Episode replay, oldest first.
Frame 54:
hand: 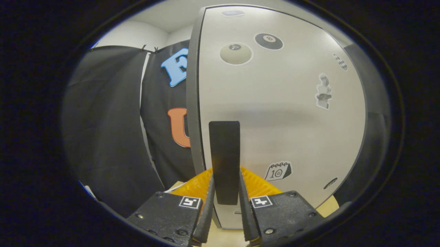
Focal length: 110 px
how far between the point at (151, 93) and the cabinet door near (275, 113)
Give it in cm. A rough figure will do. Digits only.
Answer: 82
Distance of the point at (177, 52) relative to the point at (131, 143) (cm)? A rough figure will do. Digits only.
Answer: 86
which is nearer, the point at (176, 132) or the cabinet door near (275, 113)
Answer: cabinet door near (275, 113)
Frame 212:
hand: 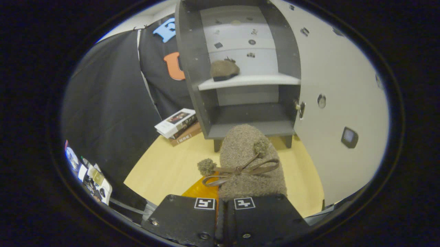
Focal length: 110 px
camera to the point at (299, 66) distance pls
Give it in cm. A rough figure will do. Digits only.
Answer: 25
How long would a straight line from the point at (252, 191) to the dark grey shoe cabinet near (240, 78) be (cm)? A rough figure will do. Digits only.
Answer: 37
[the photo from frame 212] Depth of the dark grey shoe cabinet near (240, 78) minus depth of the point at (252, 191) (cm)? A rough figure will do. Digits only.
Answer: 27
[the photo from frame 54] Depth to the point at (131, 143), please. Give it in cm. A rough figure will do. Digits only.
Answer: 58
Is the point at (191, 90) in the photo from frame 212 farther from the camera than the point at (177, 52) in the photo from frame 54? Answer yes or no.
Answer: No
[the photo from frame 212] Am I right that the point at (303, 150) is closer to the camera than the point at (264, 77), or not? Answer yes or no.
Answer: No
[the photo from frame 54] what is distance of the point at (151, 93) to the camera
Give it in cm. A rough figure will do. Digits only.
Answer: 65
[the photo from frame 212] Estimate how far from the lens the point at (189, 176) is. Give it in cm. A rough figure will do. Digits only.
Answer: 40
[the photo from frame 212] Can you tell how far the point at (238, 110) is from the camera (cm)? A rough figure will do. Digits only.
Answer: 58
